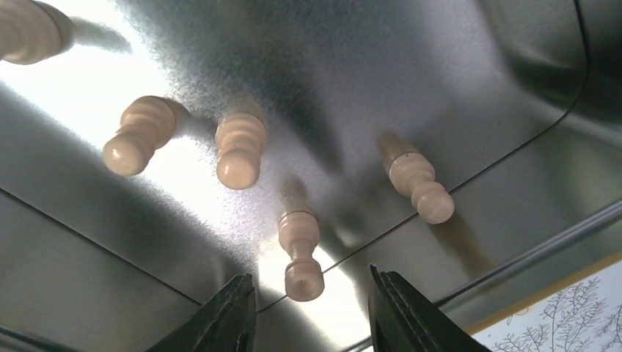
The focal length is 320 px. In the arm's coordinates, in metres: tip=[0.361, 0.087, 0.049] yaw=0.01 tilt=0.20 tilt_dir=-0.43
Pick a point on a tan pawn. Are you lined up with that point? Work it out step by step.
Tan pawn: pixel (145, 132)
Spot straight below the gripper: (311, 259)
Offset right in the image ≈ -0.043 m
Offset up in the image ≈ 0.047 m
Image right, in the arm's axes = (cos(yaw), sin(yaw)) = (cos(0.01), sin(0.01)) = (1.000, 0.010)
Image up, in the arm's axes = (-sin(yaw), cos(yaw)) = (-0.010, 1.000)
Move = offset right × image right + offset up × image up = -0.043 × (1.000, 0.010) + 0.047 × (-0.010, 1.000) = (-0.043, 0.047) m
Target = tip + move = (0.361, 0.087) + (-0.043, 0.047) = (0.318, 0.134) m
Length of the move = √((-0.043)² + 0.047²) = 0.064 m
Lined up (within 0.02 m)? 0.064 ≥ 0.02, so no
